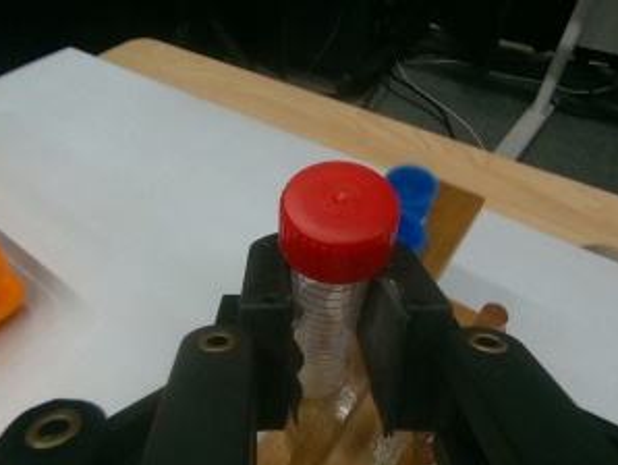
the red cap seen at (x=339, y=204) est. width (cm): 2
